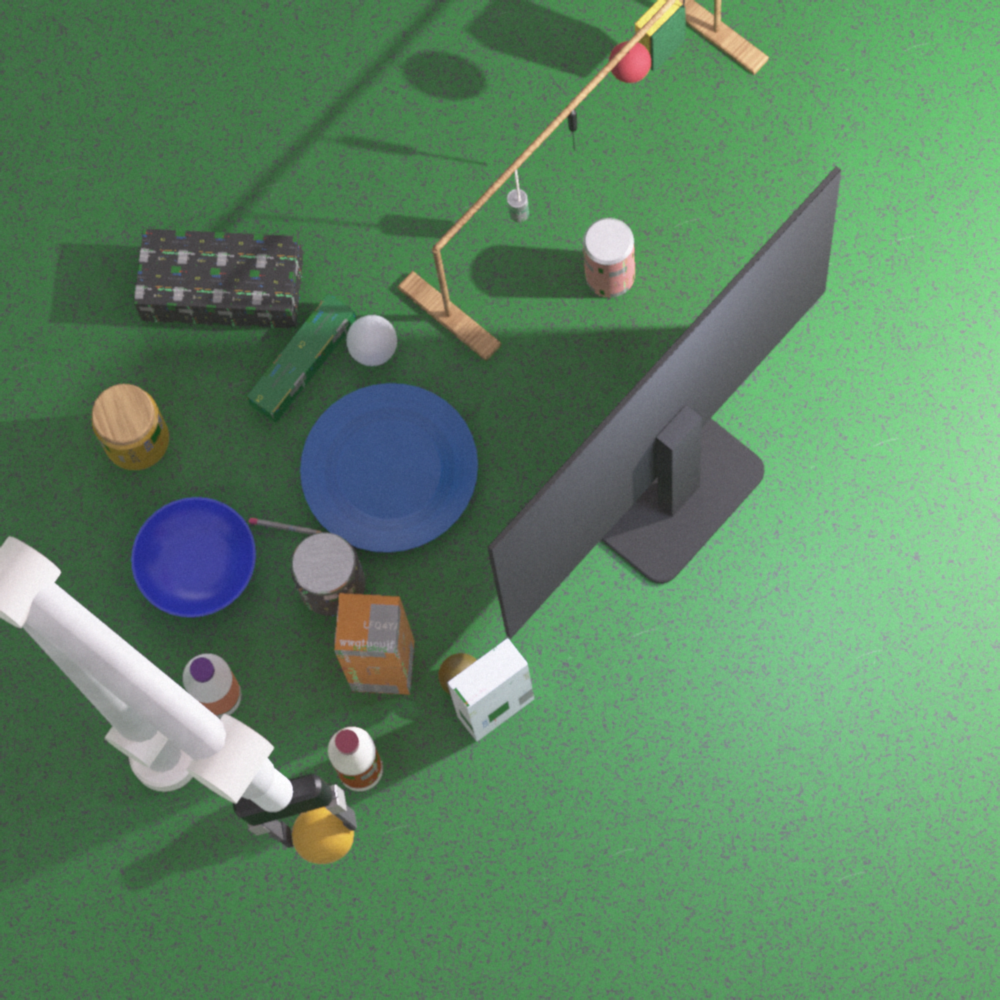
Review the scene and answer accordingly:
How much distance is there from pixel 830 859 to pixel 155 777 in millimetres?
858

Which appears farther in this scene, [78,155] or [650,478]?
[78,155]

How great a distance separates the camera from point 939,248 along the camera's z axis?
3.822m

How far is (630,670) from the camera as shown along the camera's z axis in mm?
3668

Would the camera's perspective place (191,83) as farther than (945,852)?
Yes

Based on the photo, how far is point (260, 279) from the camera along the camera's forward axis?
3.795 m

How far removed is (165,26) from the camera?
399.2cm

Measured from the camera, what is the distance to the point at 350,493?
3.759m

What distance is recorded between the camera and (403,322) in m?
3.834

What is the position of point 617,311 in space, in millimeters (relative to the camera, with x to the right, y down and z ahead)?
(157, -252, 3821)

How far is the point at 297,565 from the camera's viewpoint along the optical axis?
3.631m

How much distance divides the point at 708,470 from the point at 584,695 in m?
0.340

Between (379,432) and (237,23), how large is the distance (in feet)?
2.114

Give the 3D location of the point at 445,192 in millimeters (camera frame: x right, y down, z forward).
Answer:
(-74, -419, 3889)

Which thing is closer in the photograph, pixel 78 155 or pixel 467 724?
pixel 467 724

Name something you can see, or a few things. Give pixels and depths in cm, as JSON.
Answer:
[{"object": "jar", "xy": [130, 427], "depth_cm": 369.3}, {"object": "bottle", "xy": [212, 684], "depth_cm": 357.5}]

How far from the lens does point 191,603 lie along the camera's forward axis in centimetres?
371.8

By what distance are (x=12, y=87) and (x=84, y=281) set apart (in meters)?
0.315
